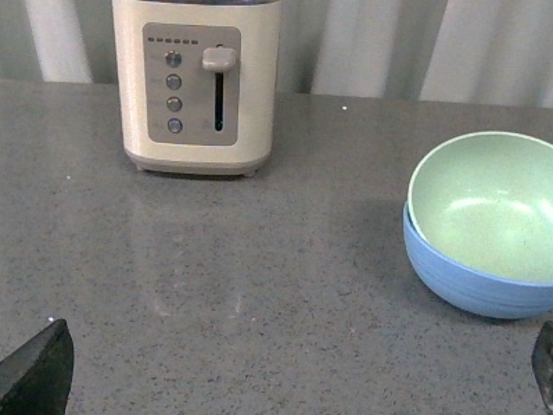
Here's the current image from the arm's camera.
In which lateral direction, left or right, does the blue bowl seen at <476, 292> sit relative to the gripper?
From what I can see, right.
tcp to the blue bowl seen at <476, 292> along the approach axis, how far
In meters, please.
0.208 m from the fingertips.
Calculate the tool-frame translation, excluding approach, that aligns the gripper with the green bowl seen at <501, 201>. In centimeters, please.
It's 19.7 cm to the right and 13.6 cm down.
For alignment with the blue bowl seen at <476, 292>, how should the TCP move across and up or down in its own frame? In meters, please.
Aligning the claw with the blue bowl seen at <476, 292> in gripper coordinates takes 0.139 m to the right and 0.145 m down.
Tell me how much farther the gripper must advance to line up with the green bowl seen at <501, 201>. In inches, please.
About 12.4 in along the axis.
